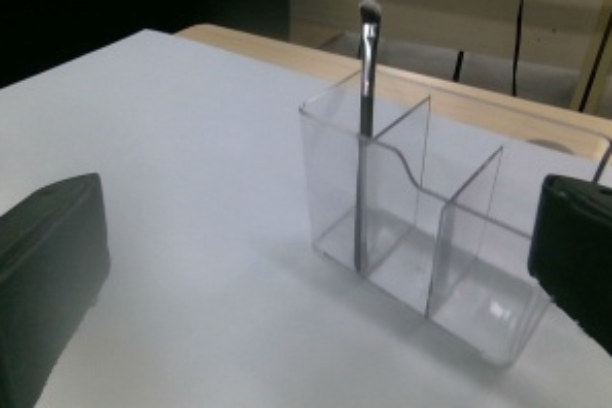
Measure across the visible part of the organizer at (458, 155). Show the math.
True span ≈ 11.1 cm
Edge pixels: (387, 291), (470, 98)
Span in pixels = √((470 - 387)² + (291 - 98)²) = 210 px
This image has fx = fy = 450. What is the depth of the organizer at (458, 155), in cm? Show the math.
Depth = focal length · true span / span in pixels = 450 · 11.1 / 210 = 23.8 cm
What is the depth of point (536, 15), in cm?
127.9
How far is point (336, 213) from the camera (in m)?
0.248
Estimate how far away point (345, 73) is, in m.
0.531
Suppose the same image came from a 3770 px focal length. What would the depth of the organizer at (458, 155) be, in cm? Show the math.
Depth = focal length · true span / span in pixels = 3770 · 11.1 / 210 = 199.3 cm
